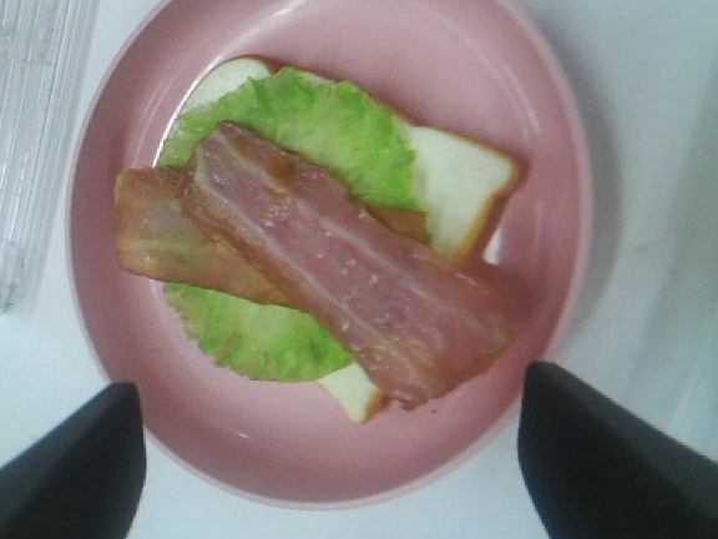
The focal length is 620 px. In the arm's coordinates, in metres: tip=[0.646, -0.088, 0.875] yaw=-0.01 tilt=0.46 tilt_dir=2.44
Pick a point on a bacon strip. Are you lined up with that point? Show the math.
Bacon strip: pixel (423, 325)
Spot straight below the gripper: (411, 329)
Gap right in the image ≈ 0.004 m
Gap up in the image ≈ 0.001 m
Image right, in the arm's axes = (cos(yaw), sin(yaw)) = (cos(-0.01), sin(-0.01)) = (1.000, -0.010)
Image up, in the arm's axes = (-sin(yaw), cos(yaw)) = (0.010, 1.000)
Move = gap right * image right + gap up * image up = 0.004 * (1.000, -0.010) + 0.001 * (0.010, 1.000) = (0.004, 0.001) m
Target = tip + move = (0.646, -0.088) + (0.004, 0.001) = (0.650, -0.087) m
Length of the move = sqrt(0.004^2 + 0.001^2) = 0.004 m
Lined up (within 0.02 m)? 0.004 < 0.02, so yes
